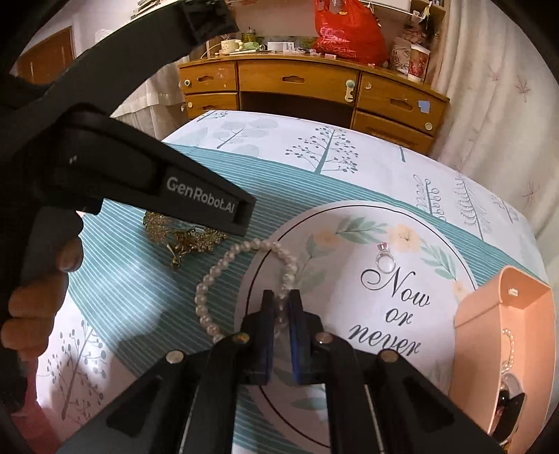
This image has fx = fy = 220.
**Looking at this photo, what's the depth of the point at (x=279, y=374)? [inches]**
4 in

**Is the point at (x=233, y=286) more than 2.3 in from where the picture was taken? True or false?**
true

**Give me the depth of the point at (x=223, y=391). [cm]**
5 cm

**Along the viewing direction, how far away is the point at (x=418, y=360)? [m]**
0.10 m

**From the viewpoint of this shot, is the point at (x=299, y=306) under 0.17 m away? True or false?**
true

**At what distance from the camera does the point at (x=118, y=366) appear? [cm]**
9 cm

